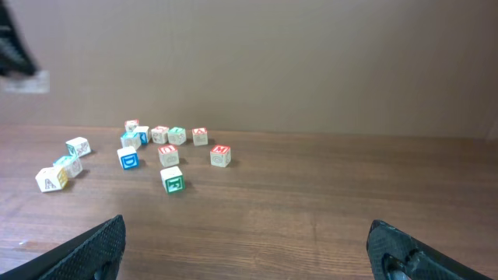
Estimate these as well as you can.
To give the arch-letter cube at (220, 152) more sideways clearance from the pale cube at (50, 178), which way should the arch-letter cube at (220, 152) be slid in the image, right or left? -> right
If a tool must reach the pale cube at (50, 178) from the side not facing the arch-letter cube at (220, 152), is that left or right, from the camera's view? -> left
